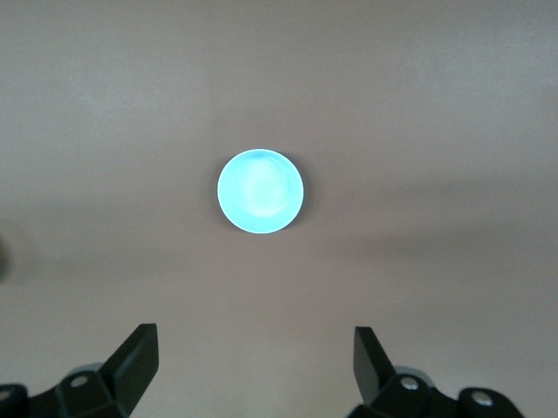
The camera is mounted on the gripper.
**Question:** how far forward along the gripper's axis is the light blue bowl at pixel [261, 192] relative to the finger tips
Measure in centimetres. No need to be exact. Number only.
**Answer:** 36

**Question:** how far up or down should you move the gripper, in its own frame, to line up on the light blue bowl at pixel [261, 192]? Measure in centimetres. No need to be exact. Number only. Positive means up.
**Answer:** 5

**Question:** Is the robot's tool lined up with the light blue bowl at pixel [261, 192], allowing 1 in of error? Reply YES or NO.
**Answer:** NO

